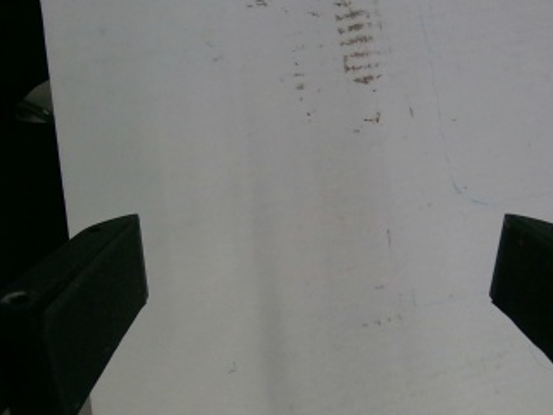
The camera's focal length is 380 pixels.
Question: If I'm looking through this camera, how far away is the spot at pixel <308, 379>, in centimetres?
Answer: 28.8 centimetres

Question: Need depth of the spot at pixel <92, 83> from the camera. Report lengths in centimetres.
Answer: 28.0 centimetres

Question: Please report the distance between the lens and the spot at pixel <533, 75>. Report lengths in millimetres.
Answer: 328 millimetres

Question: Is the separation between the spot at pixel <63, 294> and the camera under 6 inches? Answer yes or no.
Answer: Yes

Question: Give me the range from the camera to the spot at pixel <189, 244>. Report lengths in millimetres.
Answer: 283 millimetres

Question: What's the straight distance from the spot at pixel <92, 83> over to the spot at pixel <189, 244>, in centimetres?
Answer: 13.9 centimetres

